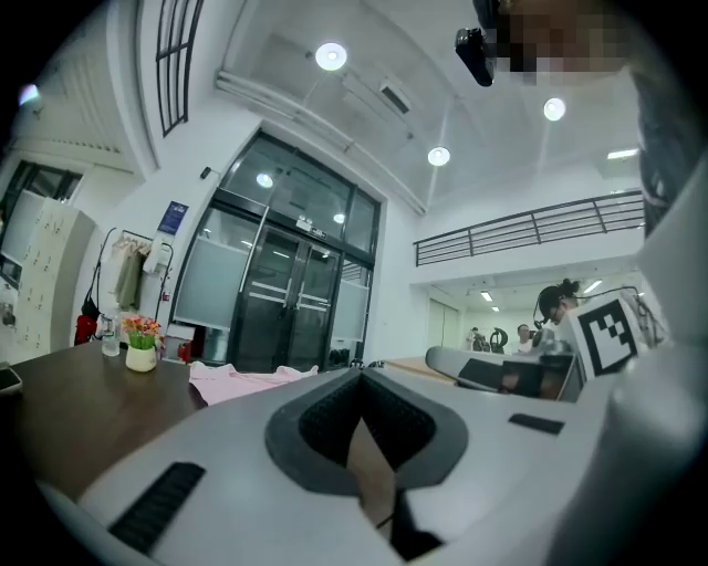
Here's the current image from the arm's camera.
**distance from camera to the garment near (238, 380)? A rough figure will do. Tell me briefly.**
0.5 meters or so.

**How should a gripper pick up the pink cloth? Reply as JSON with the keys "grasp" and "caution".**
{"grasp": "pinch a raised fold of the cloth and lift slowly", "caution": "keep the cloth from dragging against nearby objects"}

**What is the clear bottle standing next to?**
The clear bottle is next to the small pale vase of flowers.

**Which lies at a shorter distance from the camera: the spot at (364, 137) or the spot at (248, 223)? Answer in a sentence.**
That would be the spot at (248, 223).

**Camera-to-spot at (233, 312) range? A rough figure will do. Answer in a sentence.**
It's roughly 2.1 meters from the lens.

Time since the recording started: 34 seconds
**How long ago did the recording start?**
The recording started 34 seconds ago.

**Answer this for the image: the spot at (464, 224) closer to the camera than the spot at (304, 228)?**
No

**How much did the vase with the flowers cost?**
The photo can't show what the vase cost, so I can't tell.

